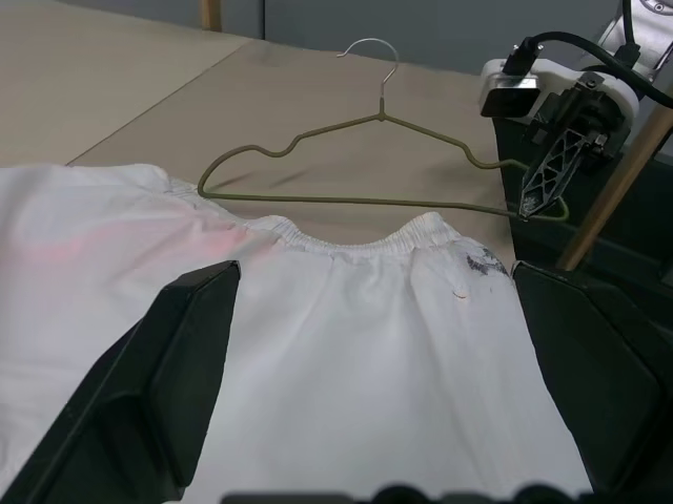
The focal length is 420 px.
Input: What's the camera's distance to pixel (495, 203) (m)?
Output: 0.353
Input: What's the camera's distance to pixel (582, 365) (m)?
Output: 0.076
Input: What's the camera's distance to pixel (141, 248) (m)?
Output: 0.255
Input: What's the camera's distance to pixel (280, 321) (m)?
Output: 0.231
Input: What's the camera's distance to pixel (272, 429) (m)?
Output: 0.186
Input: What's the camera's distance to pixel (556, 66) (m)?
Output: 0.298
